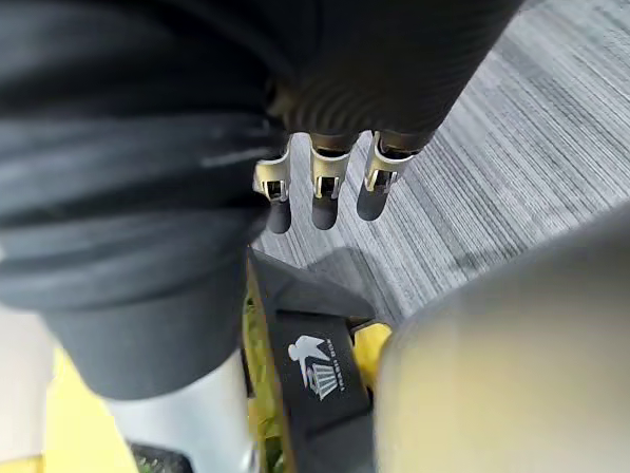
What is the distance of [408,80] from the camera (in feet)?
0.226

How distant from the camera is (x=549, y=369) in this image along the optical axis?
7.5 centimetres

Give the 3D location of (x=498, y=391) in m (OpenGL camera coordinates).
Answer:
(0.062, -0.053, -0.108)

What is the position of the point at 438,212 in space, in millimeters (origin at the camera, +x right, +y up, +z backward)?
(222, 42, -580)

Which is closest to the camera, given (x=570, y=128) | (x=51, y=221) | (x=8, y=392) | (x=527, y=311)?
(x=51, y=221)

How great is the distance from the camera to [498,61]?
587 mm

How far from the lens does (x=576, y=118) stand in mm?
503

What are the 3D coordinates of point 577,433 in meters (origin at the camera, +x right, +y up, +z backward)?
(0.078, -0.059, -0.094)

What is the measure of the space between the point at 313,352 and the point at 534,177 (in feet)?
1.461

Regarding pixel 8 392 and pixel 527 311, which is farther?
pixel 8 392

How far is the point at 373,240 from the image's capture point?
2.081ft

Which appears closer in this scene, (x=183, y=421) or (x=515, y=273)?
(x=183, y=421)

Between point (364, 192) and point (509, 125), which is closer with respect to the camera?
point (364, 192)

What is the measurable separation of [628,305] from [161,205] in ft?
0.316

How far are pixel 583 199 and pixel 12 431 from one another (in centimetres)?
81.1

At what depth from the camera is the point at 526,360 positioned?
78 mm

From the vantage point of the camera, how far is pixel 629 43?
0.486 meters

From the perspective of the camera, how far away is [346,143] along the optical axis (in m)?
0.119

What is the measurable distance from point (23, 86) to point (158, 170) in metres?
0.017

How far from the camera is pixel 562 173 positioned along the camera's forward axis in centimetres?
49.7

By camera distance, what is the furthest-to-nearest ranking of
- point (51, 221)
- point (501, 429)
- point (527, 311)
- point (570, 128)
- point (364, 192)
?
point (570, 128), point (364, 192), point (501, 429), point (527, 311), point (51, 221)

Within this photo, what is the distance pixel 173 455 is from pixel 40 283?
44mm
